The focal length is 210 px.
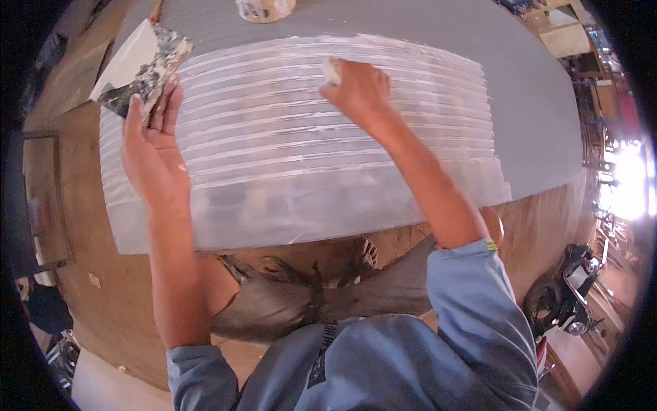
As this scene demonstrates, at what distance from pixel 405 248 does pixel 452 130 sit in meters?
0.519

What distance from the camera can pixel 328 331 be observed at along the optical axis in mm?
316

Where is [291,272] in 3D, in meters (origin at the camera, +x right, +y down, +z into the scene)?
(-0.118, 0.248, 0.683)

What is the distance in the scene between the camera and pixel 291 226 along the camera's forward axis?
359 millimetres

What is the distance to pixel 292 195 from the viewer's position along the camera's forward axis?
347mm

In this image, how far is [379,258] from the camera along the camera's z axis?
2.473 feet

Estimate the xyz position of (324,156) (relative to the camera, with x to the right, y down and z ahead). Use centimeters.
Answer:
(-0.3, -7.2, 34.0)

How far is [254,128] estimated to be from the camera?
1.025 ft

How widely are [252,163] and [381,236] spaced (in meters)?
0.562

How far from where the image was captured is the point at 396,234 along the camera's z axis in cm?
75.1

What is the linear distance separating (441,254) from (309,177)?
24.0cm

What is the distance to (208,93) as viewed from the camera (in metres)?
0.285

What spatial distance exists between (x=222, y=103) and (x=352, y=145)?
23.4cm

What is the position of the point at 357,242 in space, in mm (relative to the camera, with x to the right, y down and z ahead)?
(106, 142, 692)

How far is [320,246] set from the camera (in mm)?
682

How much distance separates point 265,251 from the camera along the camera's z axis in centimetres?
66.9
